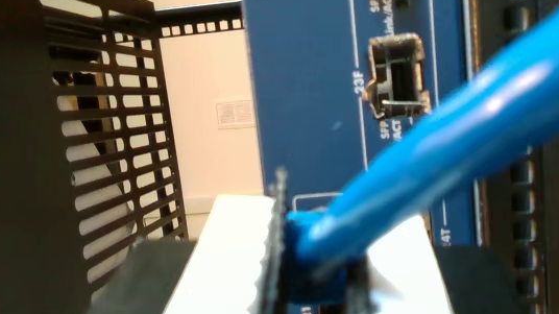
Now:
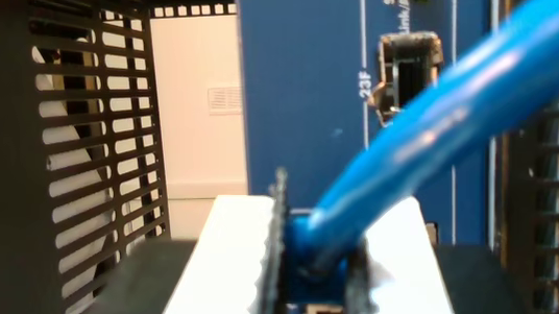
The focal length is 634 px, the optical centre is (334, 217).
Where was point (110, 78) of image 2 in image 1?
[125, 97]
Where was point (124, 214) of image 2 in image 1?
[145, 226]
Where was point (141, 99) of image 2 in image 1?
[154, 115]
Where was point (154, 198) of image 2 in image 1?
[172, 210]
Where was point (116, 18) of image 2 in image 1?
[127, 39]
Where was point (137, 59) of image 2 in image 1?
[148, 78]
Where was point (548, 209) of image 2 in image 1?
[522, 181]
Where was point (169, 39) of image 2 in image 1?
[179, 57]
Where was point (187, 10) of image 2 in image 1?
[193, 28]
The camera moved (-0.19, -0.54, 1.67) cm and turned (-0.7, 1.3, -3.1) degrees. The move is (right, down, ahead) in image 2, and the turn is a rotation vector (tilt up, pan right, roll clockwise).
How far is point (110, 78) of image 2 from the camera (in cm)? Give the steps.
Match in image 1: (125, 97)
Lens distortion: small
Without the rotation = (125, 97) rotated by (0.7, -1.3, 3.1) degrees = (115, 76)
Parallax in x = 115 - 110 = 5 px, too small to triangulate
Depth ≈ 43.6 cm
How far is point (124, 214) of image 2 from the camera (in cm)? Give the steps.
Match in image 1: (145, 226)
Lens distortion: small
Without the rotation = (145, 226) rotated by (0.7, -1.3, 3.1) degrees = (129, 208)
Parallax in y = 208 - 214 = -6 px, too small to triangulate
Depth ≈ 45.2 cm
